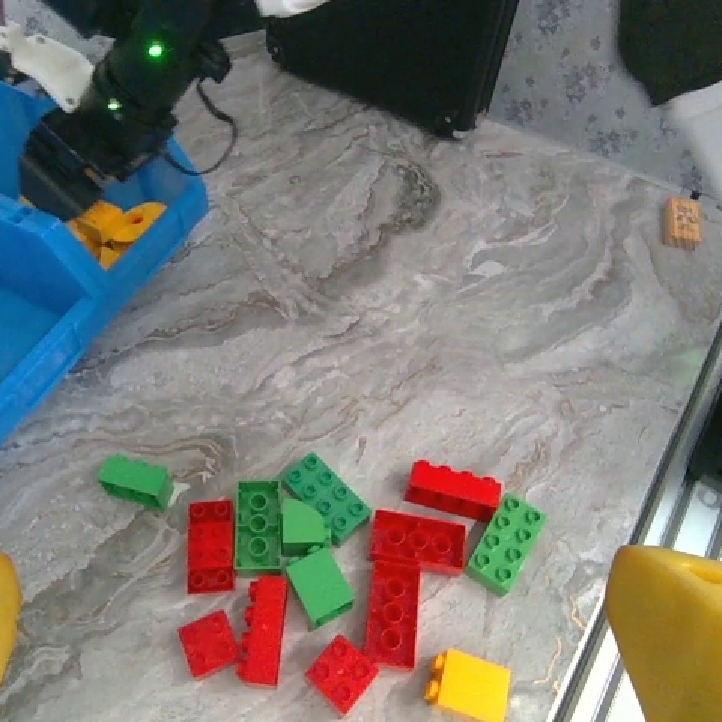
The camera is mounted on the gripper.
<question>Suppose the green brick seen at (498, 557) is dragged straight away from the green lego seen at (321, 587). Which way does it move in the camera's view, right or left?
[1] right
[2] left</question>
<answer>[1] right</answer>
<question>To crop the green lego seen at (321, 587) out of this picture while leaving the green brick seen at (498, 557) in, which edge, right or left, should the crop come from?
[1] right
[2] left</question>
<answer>[2] left</answer>
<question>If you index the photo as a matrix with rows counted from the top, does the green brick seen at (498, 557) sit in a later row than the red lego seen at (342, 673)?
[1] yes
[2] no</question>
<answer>[2] no</answer>
